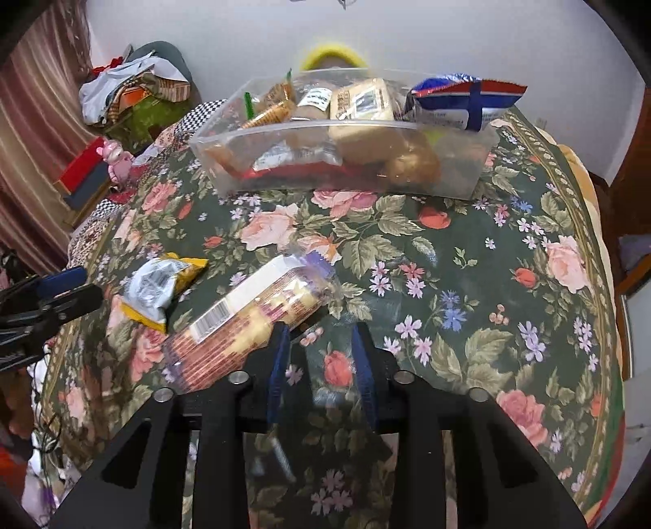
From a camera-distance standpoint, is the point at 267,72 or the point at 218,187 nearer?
the point at 218,187

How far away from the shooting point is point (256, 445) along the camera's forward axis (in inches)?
4.56

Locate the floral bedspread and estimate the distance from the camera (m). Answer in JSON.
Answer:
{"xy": [467, 252], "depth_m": 0.160}

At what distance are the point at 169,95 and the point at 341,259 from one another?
1.601 meters

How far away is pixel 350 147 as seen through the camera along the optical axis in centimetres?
17.4

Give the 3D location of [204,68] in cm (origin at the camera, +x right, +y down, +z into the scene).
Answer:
(-70.3, -125.3, 106.4)

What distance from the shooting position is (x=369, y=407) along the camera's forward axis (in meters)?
0.074

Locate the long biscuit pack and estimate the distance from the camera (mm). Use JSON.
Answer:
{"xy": [248, 313], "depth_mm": 137}

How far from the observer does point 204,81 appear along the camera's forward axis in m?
1.154

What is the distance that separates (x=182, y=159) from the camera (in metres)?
0.318

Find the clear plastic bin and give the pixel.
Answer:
(341, 162)

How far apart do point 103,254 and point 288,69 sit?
4.493 ft

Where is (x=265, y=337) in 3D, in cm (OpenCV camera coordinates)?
(-2.9, 3.7, 13.3)

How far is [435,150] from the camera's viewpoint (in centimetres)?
15.9

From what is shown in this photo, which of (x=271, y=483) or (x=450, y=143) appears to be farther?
(x=450, y=143)

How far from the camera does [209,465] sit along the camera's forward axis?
42 millimetres

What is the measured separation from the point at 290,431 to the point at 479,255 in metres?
0.172

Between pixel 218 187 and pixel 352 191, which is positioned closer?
pixel 352 191

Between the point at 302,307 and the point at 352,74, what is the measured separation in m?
0.274

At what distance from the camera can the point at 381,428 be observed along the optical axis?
6.4cm
